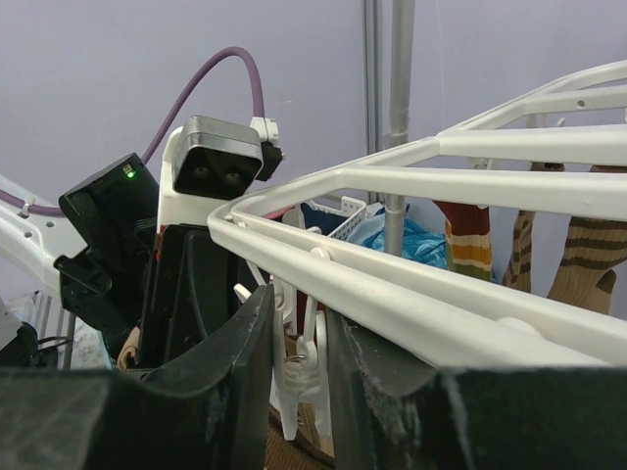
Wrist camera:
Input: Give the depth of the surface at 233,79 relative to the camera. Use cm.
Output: 82.5 cm
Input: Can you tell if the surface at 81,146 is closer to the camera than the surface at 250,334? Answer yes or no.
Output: No
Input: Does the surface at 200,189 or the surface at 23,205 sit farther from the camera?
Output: The surface at 23,205
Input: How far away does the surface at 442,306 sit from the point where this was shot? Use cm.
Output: 8.6 cm
